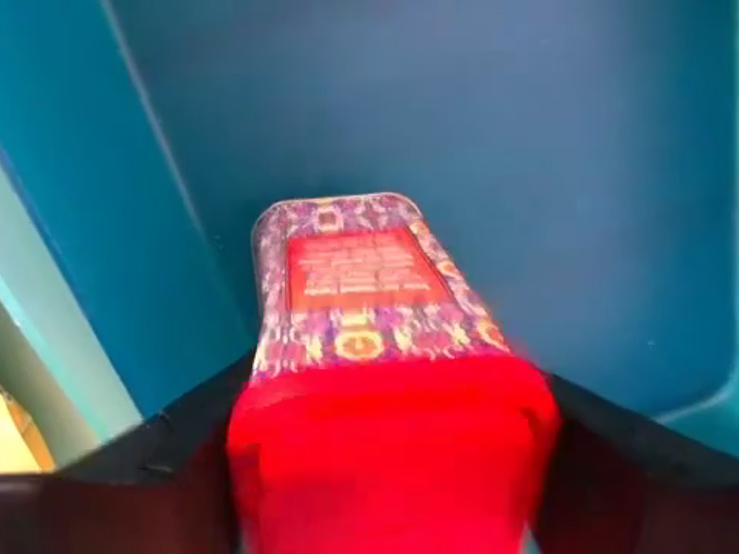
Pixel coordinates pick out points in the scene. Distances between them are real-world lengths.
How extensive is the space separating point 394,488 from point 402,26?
0.116m

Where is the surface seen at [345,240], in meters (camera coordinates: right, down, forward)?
(-0.005, -0.008, 0.104)

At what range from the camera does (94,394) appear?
0.086m

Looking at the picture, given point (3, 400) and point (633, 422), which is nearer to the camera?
point (633, 422)

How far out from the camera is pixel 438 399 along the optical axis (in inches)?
2.55

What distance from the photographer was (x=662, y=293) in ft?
0.586

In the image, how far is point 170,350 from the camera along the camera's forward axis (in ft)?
0.360

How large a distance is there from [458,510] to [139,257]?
83mm

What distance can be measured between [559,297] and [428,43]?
92 millimetres

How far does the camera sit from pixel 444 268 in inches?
3.70

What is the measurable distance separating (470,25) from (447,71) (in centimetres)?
1.3

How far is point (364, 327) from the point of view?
0.074 m

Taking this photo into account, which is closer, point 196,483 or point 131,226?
point 196,483

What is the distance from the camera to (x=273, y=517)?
0.066 m

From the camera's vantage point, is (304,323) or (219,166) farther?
(219,166)

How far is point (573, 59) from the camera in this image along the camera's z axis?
14.5 centimetres

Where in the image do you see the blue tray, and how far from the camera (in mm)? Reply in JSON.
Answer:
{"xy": [531, 171], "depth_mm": 155}

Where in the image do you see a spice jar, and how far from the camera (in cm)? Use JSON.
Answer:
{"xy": [362, 293], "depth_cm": 8.4}

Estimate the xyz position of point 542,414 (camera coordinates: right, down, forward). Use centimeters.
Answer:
(2.4, 1.9, 7.0)
